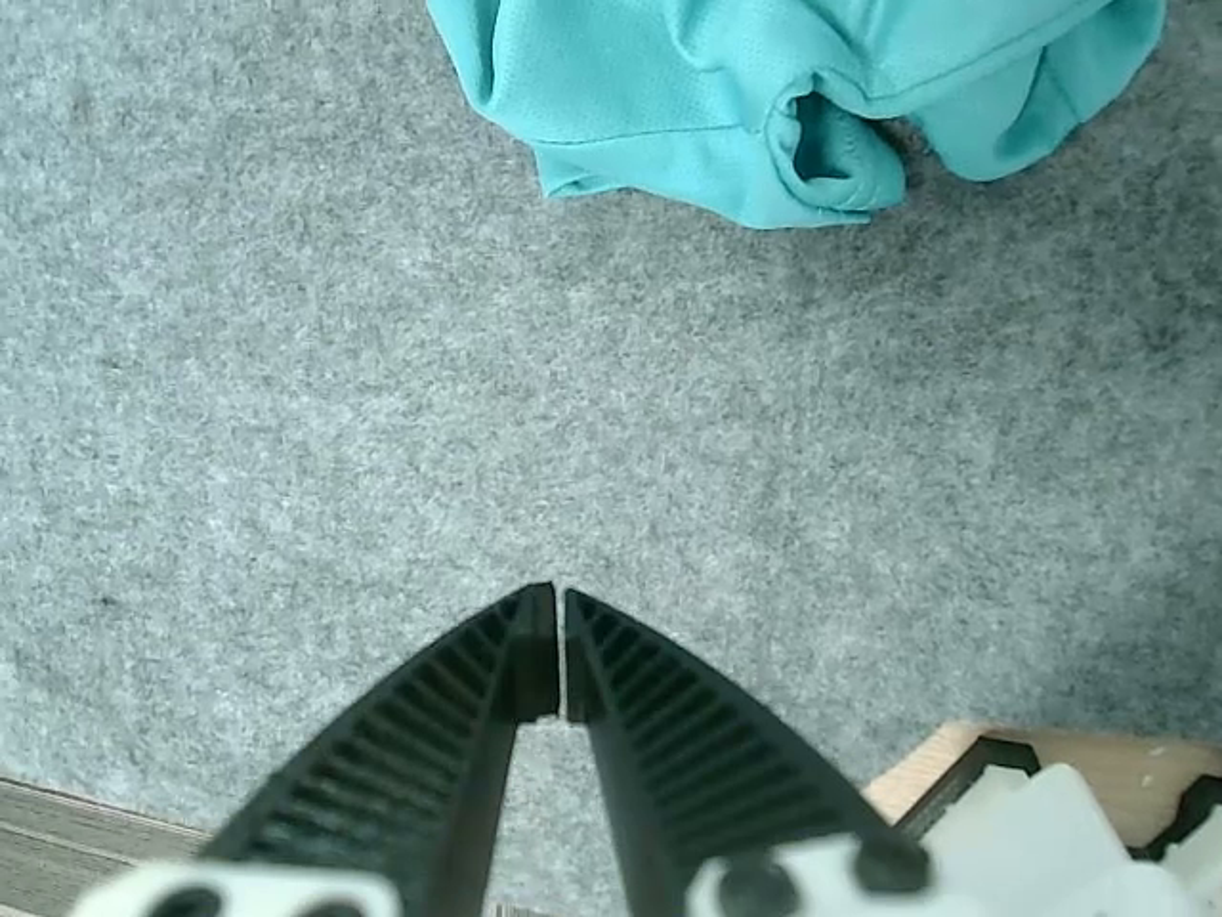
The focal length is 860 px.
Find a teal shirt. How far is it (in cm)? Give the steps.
Pixel: (764, 88)
Opposite edges: (482, 114), (1093, 114)
Size in pixels = 1093 - 482 = 611 px
Actual size ~ 13.8 cm
Distance from the camera = focal length * actual size / size in pixels = 860 * 13.8 / 611 = 19.4 cm
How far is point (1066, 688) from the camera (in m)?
0.224
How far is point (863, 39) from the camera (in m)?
0.184
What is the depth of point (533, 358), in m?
0.245
